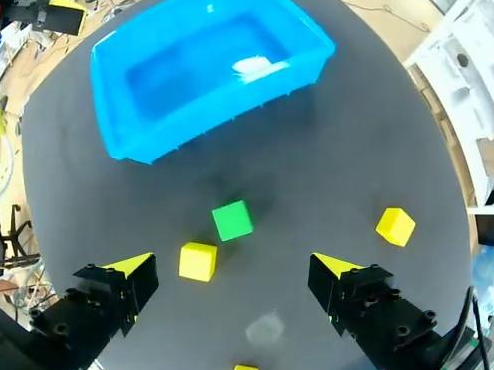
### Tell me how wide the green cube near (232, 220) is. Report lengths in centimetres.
Around 3.0 cm across.

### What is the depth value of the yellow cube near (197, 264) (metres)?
I'd estimate 0.183 m.

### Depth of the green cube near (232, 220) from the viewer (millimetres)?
About 187 mm.

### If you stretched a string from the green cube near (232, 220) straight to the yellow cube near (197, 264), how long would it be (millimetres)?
Roughly 53 mm in a straight line.

